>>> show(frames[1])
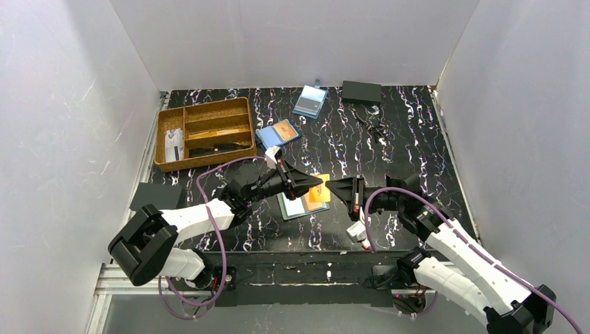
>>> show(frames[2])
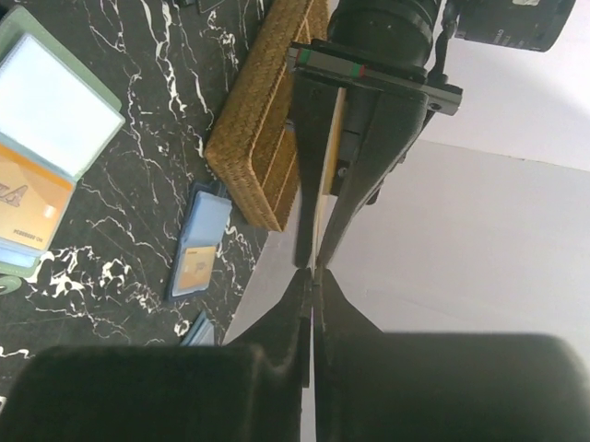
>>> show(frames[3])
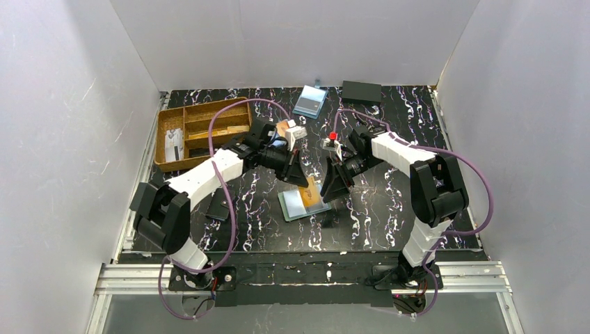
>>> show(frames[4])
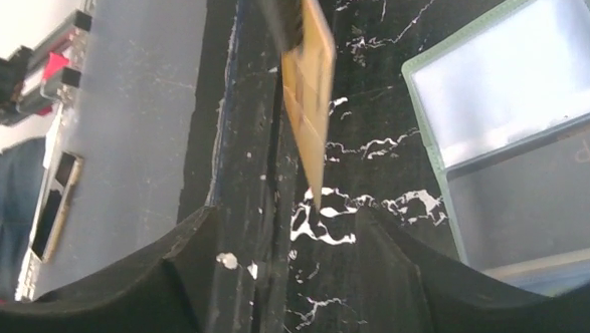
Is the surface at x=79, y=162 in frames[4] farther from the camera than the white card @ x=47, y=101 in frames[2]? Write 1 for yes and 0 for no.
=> 1
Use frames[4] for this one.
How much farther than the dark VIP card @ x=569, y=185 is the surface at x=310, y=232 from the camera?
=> 11.6 cm
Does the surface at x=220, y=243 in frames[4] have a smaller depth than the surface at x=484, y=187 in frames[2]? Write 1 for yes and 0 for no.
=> 1
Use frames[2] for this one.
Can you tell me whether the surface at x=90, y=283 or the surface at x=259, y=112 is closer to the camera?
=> the surface at x=90, y=283
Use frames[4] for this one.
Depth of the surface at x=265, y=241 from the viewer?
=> 34.2 cm
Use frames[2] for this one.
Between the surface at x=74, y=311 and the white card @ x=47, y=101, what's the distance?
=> 18.8 cm
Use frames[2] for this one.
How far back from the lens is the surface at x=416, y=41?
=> 20.0 cm
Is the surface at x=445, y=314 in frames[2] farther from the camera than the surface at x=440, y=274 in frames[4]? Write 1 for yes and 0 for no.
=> 1
